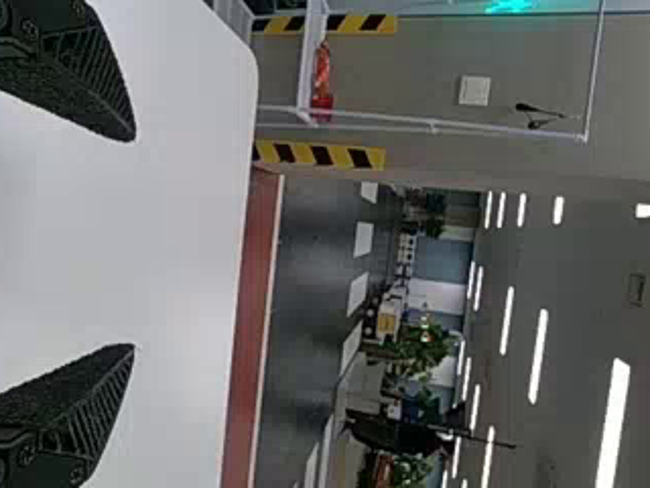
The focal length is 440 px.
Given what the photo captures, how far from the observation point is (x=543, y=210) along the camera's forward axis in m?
6.87

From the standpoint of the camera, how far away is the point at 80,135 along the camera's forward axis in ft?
0.95

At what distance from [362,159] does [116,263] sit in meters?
1.85

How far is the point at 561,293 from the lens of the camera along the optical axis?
5562 mm

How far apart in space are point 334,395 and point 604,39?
17.676 ft

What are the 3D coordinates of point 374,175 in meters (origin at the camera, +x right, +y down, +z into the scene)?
(0.273, -0.379, 2.466)

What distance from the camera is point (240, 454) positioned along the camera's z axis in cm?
293.6

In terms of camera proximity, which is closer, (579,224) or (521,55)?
(521,55)

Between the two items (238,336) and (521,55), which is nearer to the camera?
(521,55)

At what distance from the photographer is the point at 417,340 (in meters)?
9.36

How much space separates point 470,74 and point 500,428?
7230 millimetres

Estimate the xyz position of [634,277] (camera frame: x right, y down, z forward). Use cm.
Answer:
(243.3, 26.4, 355.0)

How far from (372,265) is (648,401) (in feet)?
18.92

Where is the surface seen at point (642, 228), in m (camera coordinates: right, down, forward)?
(2.573, -0.124, 3.657)

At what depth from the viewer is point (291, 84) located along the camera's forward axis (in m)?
2.16

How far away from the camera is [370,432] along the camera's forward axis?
684.3cm

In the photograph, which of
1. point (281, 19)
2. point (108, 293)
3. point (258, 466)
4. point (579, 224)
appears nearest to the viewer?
point (108, 293)

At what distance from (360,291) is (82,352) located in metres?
7.44

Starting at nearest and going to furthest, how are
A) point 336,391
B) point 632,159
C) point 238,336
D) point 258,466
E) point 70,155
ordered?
point 70,155 < point 632,159 < point 238,336 < point 258,466 < point 336,391

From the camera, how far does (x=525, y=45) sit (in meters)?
1.93

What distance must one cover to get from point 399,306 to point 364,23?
768.4 centimetres

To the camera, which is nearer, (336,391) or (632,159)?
(632,159)

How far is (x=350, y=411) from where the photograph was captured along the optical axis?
7.09 m
